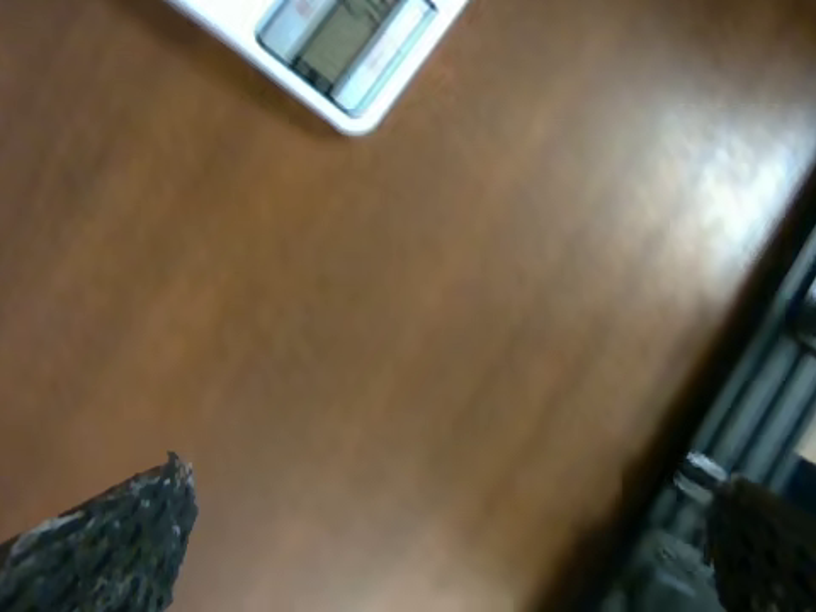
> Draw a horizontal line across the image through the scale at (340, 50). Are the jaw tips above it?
No.
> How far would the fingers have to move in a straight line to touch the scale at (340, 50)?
Around 0.226 m to the scale at (340, 50).
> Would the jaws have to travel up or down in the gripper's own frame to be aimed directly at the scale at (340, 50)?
Shift up.
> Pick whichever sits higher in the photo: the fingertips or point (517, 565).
The fingertips are higher in the photo.
